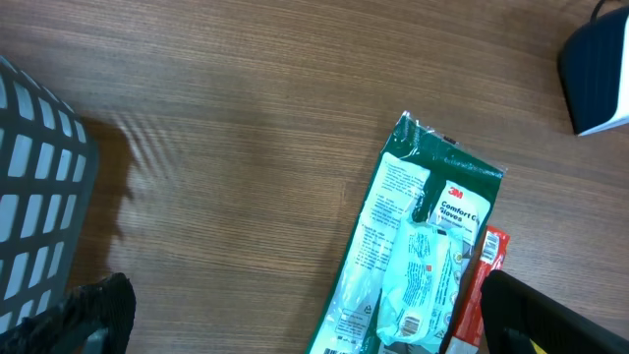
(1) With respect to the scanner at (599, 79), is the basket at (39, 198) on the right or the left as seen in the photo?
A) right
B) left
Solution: B
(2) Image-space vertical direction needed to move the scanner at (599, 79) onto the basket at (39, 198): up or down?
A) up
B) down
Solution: B
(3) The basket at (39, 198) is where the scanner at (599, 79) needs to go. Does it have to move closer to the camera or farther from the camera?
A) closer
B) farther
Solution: A
